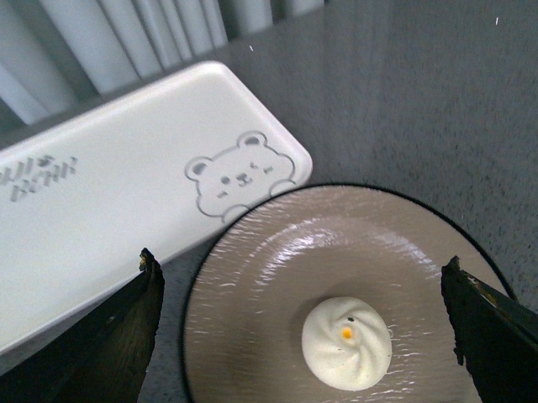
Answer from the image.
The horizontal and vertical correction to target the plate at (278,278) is 0 cm left and 11 cm down.
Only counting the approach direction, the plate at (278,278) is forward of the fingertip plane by 12 cm.
